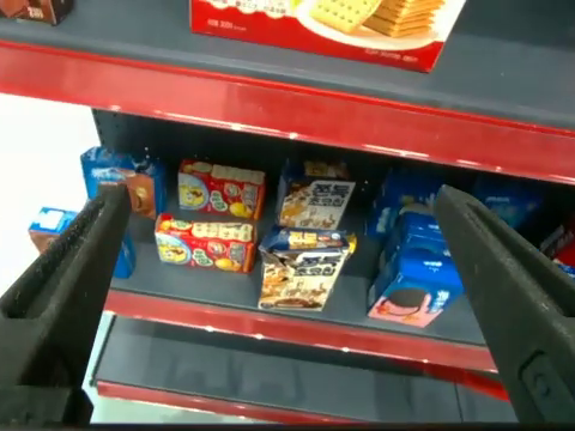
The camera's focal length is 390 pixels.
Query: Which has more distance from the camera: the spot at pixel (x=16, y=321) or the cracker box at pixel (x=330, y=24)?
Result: cracker box at pixel (x=330, y=24)
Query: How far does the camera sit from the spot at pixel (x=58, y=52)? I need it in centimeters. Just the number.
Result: 23.2
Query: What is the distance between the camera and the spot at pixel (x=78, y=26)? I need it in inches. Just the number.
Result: 10.1
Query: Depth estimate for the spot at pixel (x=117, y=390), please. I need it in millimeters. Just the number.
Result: 788
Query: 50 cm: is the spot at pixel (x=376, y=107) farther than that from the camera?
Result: no
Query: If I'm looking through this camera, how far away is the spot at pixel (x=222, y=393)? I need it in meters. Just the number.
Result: 0.824
